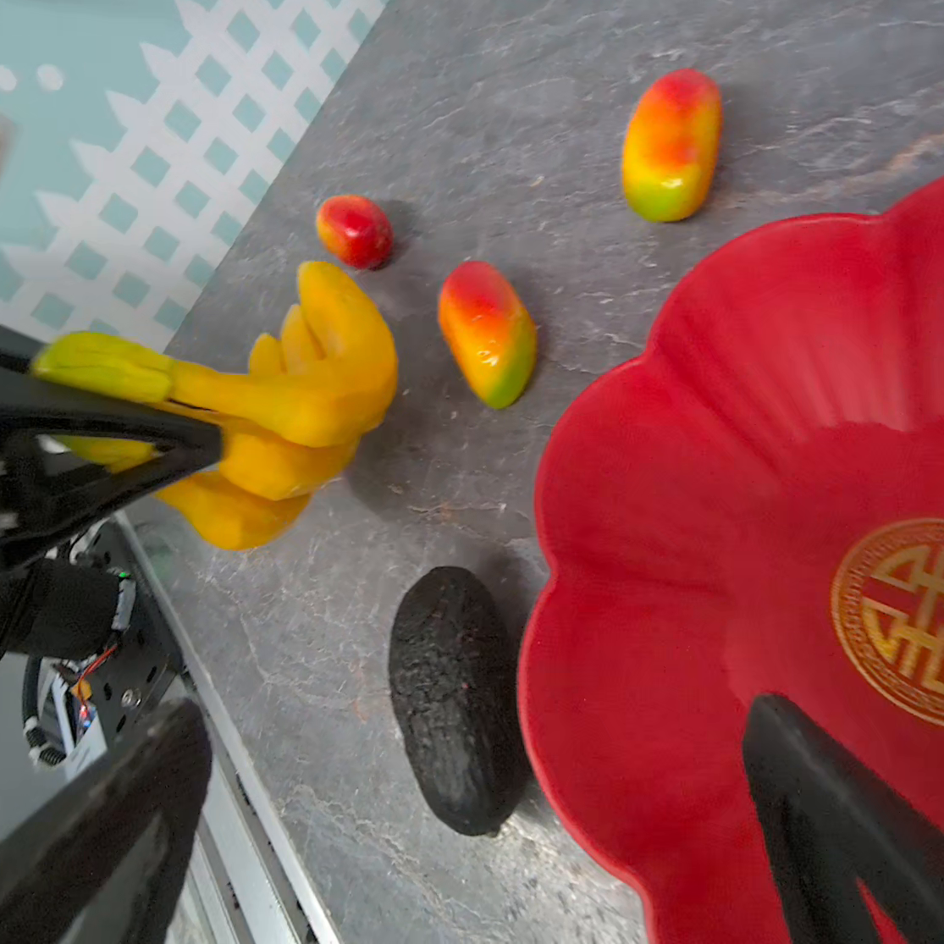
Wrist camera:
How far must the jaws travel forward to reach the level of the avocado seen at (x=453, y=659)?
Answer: Estimated 9.5 cm.
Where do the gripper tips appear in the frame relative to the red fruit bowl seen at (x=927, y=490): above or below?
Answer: In the frame, the gripper tips are below the red fruit bowl seen at (x=927, y=490).
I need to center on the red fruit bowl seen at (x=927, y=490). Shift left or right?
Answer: Right.
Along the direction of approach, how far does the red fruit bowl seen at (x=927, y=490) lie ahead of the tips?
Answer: Estimated 10.1 cm.
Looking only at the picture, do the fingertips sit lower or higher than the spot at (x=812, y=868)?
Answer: In the picture, the fingertips appear higher than the spot at (x=812, y=868).
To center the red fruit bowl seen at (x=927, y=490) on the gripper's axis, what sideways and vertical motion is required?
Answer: Shift 15.8 cm right and 2.3 cm down.
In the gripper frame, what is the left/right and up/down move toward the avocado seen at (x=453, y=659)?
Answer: It's 0.7 cm left and 9.1 cm down.
